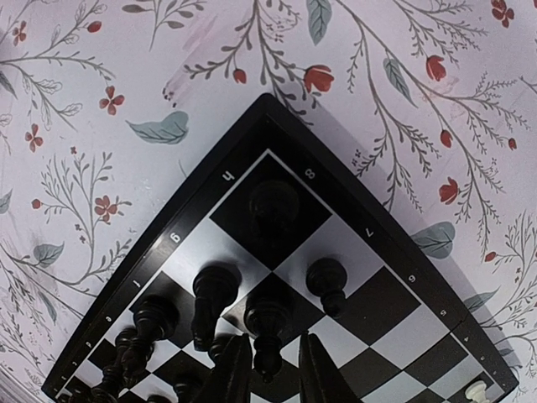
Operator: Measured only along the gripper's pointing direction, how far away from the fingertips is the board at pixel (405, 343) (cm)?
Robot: 1.4 centimetres
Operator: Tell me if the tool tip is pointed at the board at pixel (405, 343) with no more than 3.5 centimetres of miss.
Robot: nope
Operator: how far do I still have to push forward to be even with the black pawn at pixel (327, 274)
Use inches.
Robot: 0.7 inches
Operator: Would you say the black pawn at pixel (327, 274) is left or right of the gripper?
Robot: right
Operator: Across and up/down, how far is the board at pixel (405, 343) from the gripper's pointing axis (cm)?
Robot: right by 6.5 centimetres / down by 2.7 centimetres
